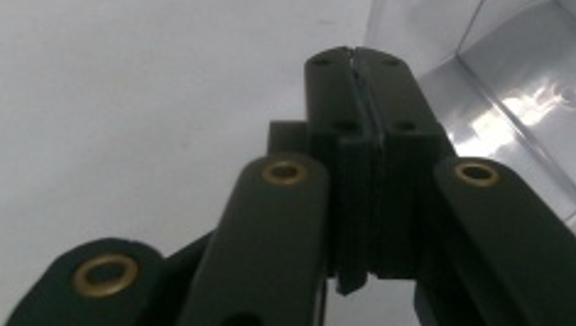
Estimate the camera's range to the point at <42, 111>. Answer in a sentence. In camera coordinates, the point at <42, 111> has a depth of 14.5 cm.
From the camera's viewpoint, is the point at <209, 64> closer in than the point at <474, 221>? No
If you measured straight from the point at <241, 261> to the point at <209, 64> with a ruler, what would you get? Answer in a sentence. The Euclidean distance from the point at <241, 261> to the point at <209, 64> measures 9.8 cm.
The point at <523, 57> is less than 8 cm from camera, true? No
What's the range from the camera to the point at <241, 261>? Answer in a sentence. The range from the camera to the point at <241, 261> is 6.4 cm.
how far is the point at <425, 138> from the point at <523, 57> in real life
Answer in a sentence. A string stretched from the point at <523, 57> to the point at <425, 138> would measure 8.9 cm.
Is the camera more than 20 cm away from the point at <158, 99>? No
